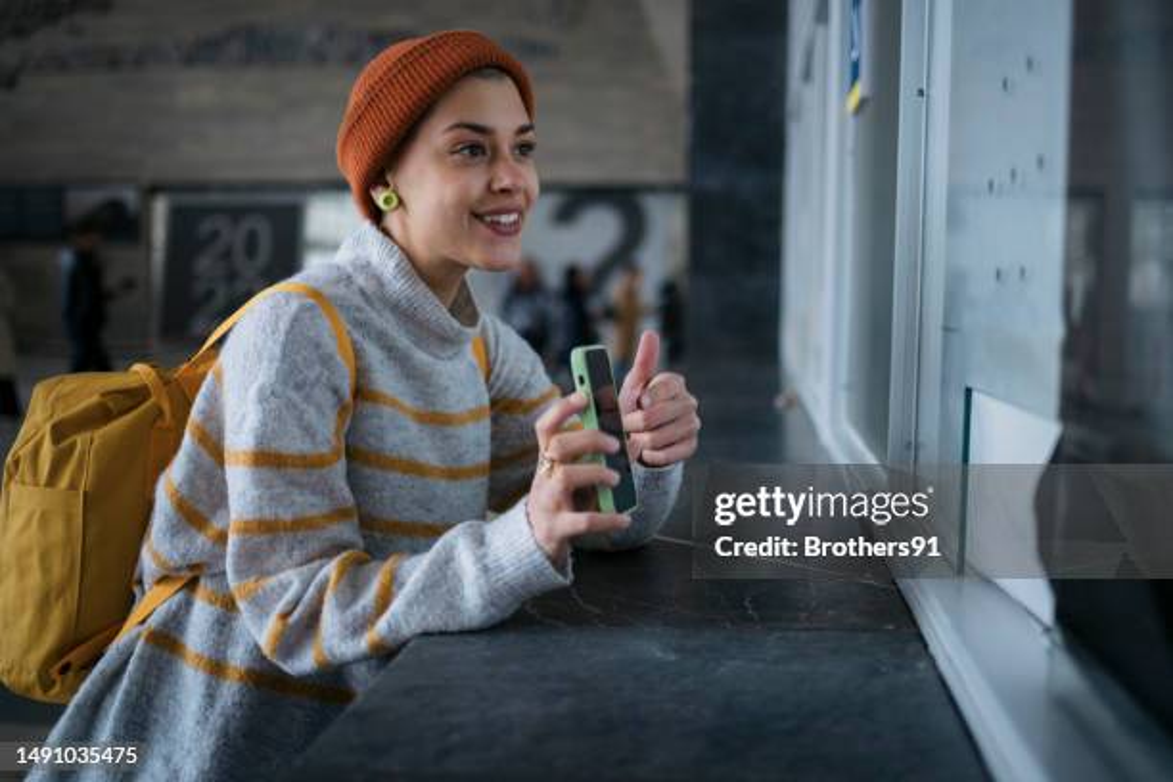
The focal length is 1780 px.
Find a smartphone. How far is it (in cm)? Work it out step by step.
Position in the image: (604, 420)
Edge pixels: (587, 345), (623, 512)
Size in pixels = sqrt((623 - 587)^2 + (512 - 345)^2) = 171 px
Actual size ≈ 14.6 cm
Distance from the camera = focal length * actual size / size in pixels = 1780 * 14.6 / 171 = 152.0 cm
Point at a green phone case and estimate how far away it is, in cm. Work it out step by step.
Position in the image: (593, 418)
Edge pixels: (581, 345), (612, 512)
Size in pixels = sqrt((612 - 581)^2 + (512 - 345)^2) = 170 px
Actual size ≈ 14.2 cm
Distance from the camera = focal length * actual size / size in pixels = 1780 * 14.2 / 170 = 148.7 cm
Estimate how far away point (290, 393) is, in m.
1.585
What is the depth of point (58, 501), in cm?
171.9
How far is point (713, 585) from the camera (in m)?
1.718
